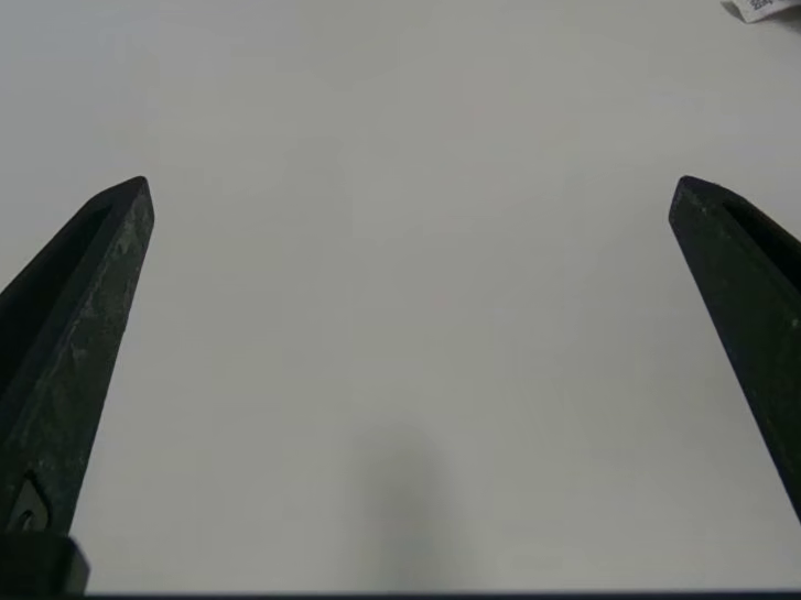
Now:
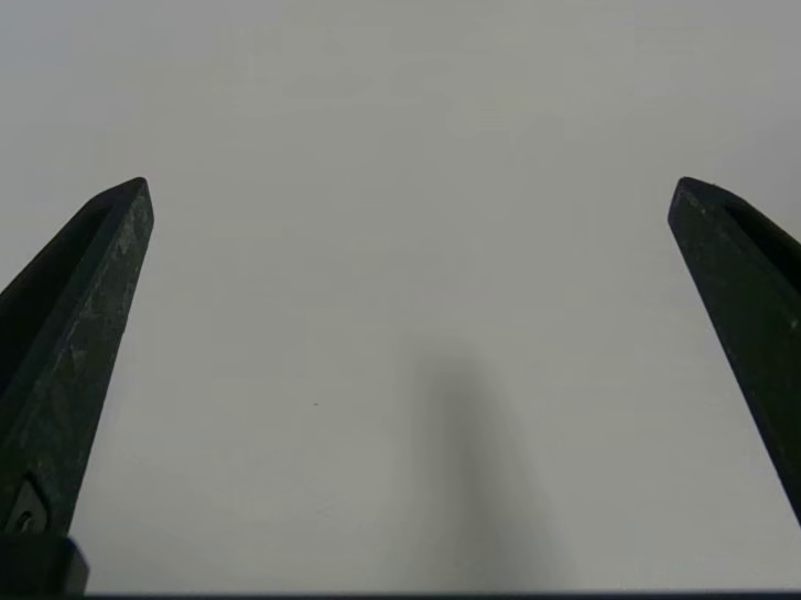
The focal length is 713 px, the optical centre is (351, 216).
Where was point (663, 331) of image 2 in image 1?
[552, 400]
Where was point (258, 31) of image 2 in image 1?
[166, 133]
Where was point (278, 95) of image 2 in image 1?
[189, 197]
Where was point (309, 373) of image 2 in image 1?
[235, 476]
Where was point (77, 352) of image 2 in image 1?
on the gripper
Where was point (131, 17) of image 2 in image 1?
[41, 125]
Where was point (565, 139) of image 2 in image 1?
[457, 221]
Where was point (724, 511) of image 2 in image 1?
[612, 564]
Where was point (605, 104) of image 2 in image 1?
[490, 183]
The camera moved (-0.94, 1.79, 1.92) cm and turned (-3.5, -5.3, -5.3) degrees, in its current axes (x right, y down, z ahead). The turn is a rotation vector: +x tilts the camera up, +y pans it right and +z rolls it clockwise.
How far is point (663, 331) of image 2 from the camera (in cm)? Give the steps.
In image 1: (552, 400)
Lens distortion: small
Corrected for the turn = (552, 400) rotated by (3.5, 5.3, 5.3) degrees = (605, 380)
Shift in x = 605 − 663 = -58 px
Pixels from centre = 605 − 351 = 254 px
Depth = (focal length × move right − pixels from centre × move ahead) ÷ shift = (713 × (-0.94) − 254 × 1.92) ÷ (-58) = (-670.22 − 487.68) ÷ (-58) = -1157.9 ÷ (-58) = 20.0 cm
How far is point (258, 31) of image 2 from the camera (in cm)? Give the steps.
In image 1: (166, 133)
Lens distortion: small
Corrected for the turn = (166, 133) rotated by (3.5, 5.3, 5.3) degrees = (244, 77)
Shift in y = 77 − 31 = 46 px
Pixels from centre = 77 − 216 = -139 px
Depth = (focal length × move down − pixels from centre × move ahead) ÷ shift = (713 × 1.79 − (-139) × 1.92) ÷ 46 = (1276.27 − (-266.88)) ÷ 46 = 1543.15 ÷ 46 = 33.5 cm
